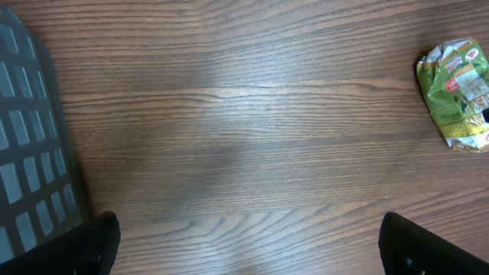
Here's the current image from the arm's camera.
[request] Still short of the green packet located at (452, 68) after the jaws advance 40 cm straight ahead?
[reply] no
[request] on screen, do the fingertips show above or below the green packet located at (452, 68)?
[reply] below
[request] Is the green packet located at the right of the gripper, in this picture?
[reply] yes
